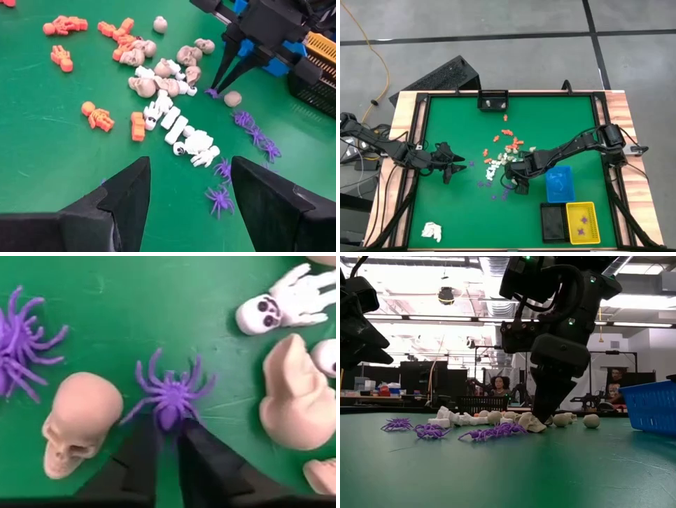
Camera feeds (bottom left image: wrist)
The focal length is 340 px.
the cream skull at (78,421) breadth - 17 millimeters.
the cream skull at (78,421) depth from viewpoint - 89 millimeters.
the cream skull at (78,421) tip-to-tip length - 32 millimeters.
